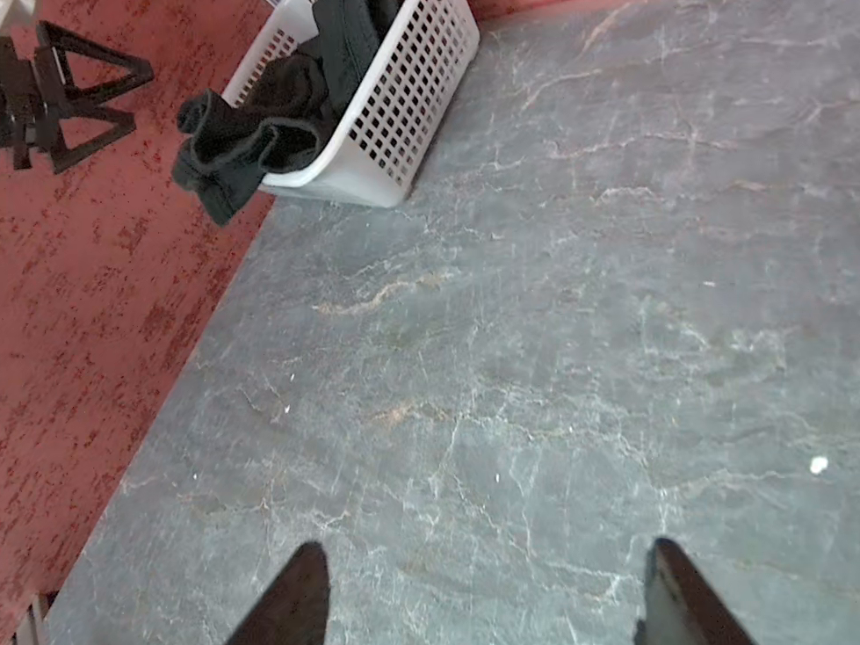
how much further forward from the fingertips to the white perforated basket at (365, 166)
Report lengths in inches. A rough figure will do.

16

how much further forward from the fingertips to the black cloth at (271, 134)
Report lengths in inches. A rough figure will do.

16

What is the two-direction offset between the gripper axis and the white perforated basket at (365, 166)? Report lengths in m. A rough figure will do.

left by 0.09; down by 0.08

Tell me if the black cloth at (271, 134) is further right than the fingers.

no

